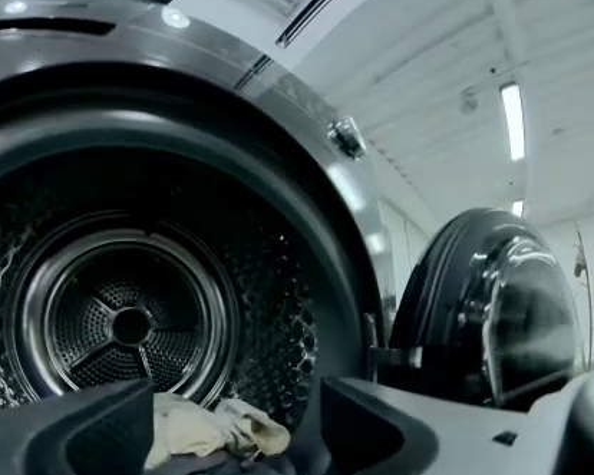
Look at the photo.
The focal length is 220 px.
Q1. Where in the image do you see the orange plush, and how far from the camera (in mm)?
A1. I can't tell, because I don't see any orange plush.

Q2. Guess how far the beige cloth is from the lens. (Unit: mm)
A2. 177 mm

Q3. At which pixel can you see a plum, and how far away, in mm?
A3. This photo doesn't show any plum.

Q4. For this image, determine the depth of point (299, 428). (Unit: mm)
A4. 212 mm

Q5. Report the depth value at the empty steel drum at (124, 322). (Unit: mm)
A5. 375 mm

